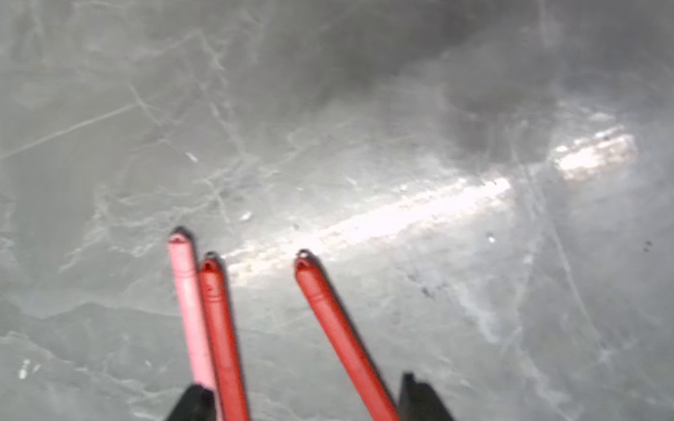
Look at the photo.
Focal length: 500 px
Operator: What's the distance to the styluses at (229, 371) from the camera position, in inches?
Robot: 7.9 in.
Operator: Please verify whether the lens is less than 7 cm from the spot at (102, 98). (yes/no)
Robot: No.
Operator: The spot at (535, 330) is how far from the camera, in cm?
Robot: 17.6 cm.
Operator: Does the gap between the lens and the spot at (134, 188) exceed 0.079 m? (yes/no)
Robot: Yes.
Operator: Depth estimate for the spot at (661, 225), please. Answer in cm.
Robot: 15.6 cm.
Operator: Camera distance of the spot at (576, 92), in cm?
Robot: 14.4 cm.
